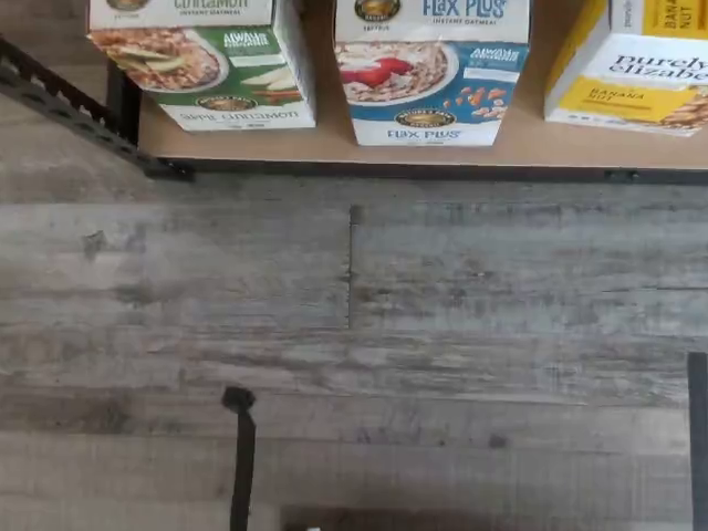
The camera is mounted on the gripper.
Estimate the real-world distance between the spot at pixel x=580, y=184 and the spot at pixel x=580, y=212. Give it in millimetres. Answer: Just about 30mm.
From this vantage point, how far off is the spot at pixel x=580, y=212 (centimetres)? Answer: 69.0cm, roughly.
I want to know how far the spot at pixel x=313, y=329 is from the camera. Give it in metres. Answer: 0.704m from the camera.
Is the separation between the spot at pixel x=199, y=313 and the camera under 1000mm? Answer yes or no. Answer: Yes.
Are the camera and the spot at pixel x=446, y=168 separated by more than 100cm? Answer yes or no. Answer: No.
